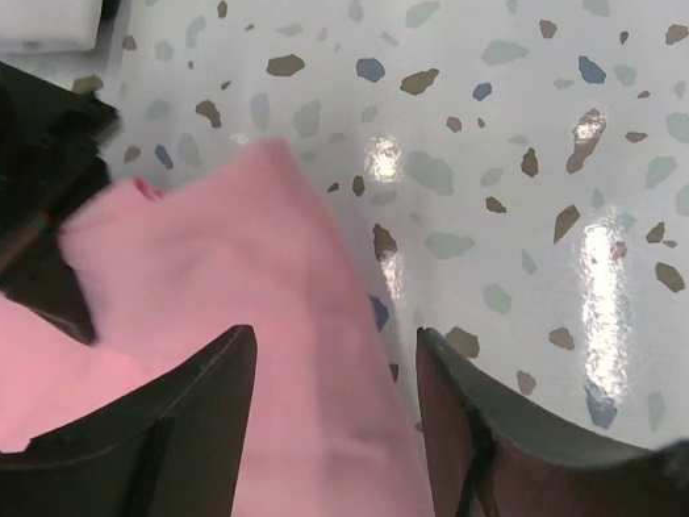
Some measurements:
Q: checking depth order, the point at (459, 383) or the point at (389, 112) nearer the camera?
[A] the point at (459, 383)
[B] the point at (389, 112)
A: A
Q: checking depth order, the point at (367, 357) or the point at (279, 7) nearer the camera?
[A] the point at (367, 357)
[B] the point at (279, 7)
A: A
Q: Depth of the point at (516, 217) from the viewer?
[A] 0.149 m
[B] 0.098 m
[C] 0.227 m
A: C
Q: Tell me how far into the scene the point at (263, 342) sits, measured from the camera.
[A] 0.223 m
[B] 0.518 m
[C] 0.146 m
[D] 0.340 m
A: A
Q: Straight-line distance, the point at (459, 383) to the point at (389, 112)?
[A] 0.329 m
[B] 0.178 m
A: B
